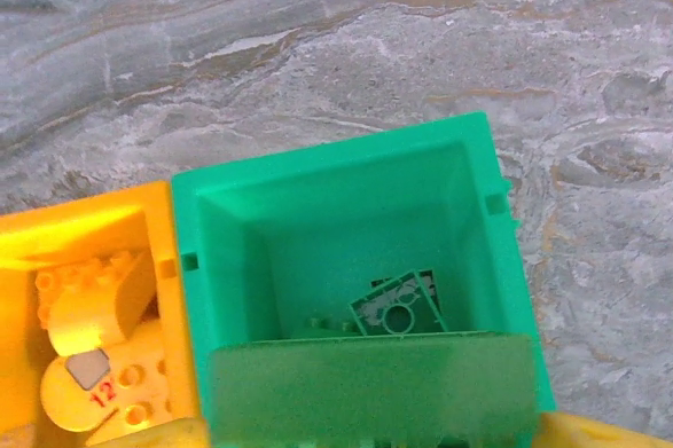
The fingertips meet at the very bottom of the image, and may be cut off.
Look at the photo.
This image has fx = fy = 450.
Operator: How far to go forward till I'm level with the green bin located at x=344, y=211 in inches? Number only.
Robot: 5.2
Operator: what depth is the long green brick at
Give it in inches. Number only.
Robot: 3.0
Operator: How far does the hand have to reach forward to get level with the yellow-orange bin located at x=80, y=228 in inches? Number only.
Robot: 3.9
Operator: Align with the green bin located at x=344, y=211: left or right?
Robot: left
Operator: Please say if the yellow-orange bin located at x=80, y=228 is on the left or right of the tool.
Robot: left
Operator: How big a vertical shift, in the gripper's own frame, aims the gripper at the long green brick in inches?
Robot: 0.8 up
